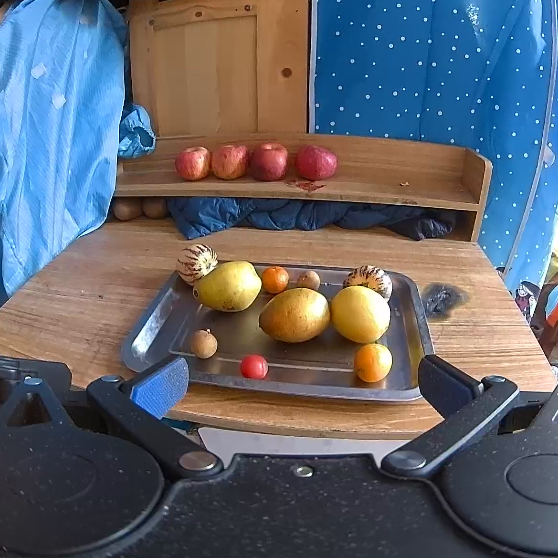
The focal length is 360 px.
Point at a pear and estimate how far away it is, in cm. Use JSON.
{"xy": [228, 286], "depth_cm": 36.8}
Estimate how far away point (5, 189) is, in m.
0.368
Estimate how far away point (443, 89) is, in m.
0.517
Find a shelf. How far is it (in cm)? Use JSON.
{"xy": [394, 186], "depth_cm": 55.8}
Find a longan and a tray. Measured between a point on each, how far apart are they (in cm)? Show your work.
Longan: at (204, 342), depth: about 32.0 cm
Tray: at (146, 344), depth: about 33.9 cm
Gap across the image: about 6.9 cm
Depth gap = 33.9 - 32.0 = 1.9 cm
Straight-line distance = sqrt(gap across the image^2 + depth gap^2) = sqrt(6.9^2 + 1.9^2) = 7.2 cm
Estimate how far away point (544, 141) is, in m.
0.478
